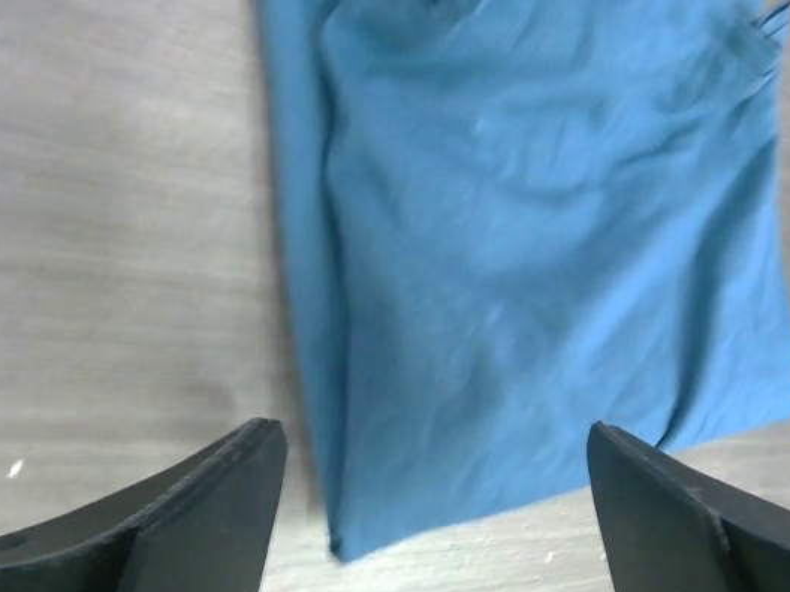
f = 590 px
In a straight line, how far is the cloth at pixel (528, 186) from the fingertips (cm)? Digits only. 11.4
